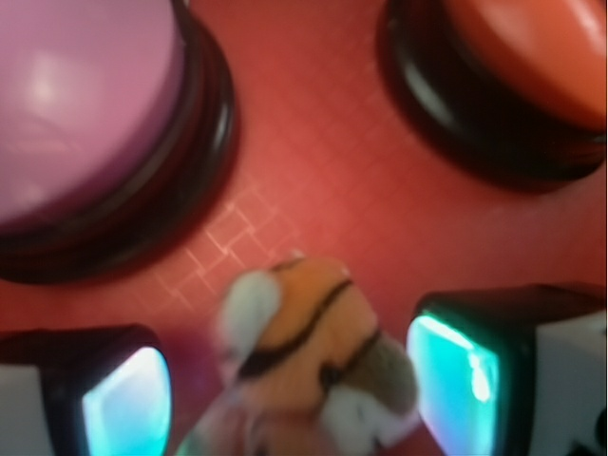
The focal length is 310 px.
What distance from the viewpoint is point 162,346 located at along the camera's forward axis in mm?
77

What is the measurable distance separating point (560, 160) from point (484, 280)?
0.04m

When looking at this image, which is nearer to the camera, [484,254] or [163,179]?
[163,179]

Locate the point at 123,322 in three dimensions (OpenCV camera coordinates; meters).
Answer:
(-0.042, 0.023, 0.077)

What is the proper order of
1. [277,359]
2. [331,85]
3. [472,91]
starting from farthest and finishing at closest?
1. [331,85]
2. [472,91]
3. [277,359]

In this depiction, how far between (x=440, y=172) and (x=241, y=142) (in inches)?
2.27

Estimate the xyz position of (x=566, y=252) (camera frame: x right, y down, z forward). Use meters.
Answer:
(0.084, 0.006, 0.088)

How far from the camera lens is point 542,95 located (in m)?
0.06

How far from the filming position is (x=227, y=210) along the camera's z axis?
8.4cm

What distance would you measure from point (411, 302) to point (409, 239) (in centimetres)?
1.7

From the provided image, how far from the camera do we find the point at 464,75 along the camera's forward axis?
0.230 ft

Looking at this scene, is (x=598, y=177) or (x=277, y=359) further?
(x=598, y=177)

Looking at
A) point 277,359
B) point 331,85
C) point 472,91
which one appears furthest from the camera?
point 331,85

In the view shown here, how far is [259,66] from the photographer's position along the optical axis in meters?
0.09

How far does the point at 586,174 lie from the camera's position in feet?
0.28

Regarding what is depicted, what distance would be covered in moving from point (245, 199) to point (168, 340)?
0.04 metres

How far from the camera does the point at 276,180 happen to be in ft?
0.28

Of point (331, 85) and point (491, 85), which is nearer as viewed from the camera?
point (491, 85)

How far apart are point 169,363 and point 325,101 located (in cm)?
8.3

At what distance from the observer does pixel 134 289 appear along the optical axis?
0.08 metres

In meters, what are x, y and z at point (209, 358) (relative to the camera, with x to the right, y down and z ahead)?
(-0.020, 0.031, 0.077)

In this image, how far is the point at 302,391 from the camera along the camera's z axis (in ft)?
0.15
